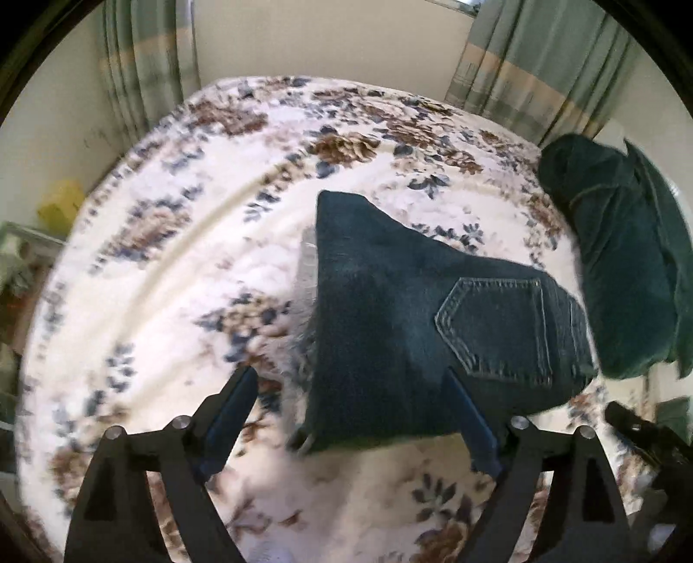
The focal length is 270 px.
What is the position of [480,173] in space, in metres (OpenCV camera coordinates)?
(0.339, -0.316, 0.573)

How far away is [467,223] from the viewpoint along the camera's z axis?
0.476 metres

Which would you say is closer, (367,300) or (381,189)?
(367,300)

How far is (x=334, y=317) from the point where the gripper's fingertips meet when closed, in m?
0.045

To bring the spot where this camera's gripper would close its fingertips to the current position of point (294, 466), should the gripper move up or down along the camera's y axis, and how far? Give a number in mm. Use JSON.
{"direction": "down", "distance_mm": 151}

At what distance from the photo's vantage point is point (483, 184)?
552mm

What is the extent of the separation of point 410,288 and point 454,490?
0.875ft

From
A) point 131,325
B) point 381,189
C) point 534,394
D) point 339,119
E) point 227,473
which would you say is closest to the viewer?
point 534,394

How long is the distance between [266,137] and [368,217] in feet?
1.490

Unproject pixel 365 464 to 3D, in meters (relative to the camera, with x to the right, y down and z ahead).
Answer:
(0.017, 0.191, 0.251)

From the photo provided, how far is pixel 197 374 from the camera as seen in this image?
27.1cm

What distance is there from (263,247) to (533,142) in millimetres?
1436

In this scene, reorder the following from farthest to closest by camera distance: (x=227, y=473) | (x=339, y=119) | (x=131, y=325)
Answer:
1. (x=339, y=119)
2. (x=131, y=325)
3. (x=227, y=473)

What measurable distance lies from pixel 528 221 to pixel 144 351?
0.802m

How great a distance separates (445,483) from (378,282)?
10.45 inches

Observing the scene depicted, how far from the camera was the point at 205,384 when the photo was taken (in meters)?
0.268

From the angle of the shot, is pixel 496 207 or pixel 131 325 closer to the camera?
pixel 131 325

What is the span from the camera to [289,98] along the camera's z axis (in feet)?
2.071

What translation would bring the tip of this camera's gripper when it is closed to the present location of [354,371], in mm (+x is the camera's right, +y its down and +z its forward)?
(3, 12, 24)

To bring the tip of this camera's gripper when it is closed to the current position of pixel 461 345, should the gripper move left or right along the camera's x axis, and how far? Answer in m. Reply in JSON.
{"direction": "right", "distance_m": 0.086}

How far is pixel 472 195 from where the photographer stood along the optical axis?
0.524m

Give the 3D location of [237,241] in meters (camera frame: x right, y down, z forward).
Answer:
(-0.172, -0.081, 0.368)

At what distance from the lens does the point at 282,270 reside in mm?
350

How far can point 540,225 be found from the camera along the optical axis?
0.524 metres

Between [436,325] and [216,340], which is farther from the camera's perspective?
[216,340]

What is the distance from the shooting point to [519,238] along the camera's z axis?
49.3 cm

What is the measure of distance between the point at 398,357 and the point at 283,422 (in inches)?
6.71
